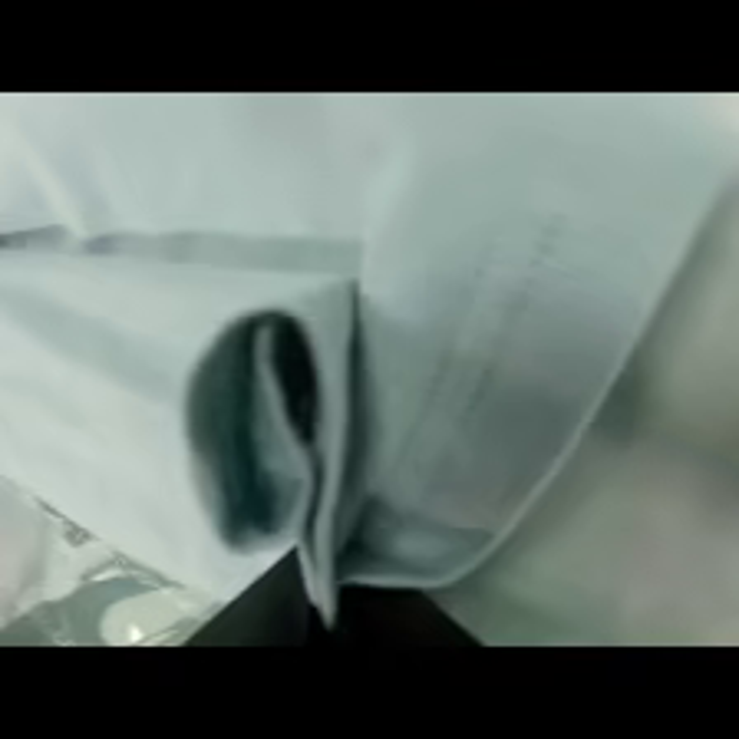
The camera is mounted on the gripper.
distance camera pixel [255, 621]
I'd estimate 14.1 cm.
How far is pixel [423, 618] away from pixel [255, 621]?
It comes to 3.2 cm.
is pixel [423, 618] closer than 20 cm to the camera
Yes
